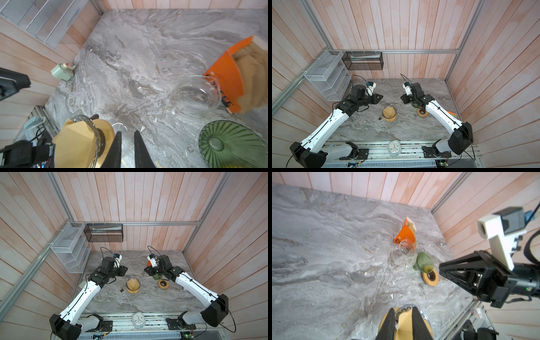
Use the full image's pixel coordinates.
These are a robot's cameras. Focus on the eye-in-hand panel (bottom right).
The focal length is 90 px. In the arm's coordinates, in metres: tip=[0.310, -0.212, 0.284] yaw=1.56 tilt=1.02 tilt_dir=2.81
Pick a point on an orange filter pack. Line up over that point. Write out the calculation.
Orange filter pack: at (405, 233)
Where the gripper would land: (364, 311)
Error right in the image: about 0.113 m
Error up in the image: about 0.289 m
Image right, in the arm's axes = (cos(yaw), sin(yaw)) = (cos(1.56), sin(1.56)) = (0.011, 1.000)
Image up, in the arm's axes = (-sin(yaw), cos(yaw)) = (-1.000, 0.011)
Move = error right * image right + error up * image up = 0.113 * (0.011, 1.000) + 0.289 * (-1.000, 0.011) = (-0.288, 0.116) m
Target = tip + move = (0.310, -0.212) + (-0.288, 0.116) = (0.022, -0.096) m
Length of the move = sqrt((-0.288)^2 + 0.116^2) = 0.310 m
Lined up to begin with (within 0.02 m)? 0.310 >= 0.02, so no
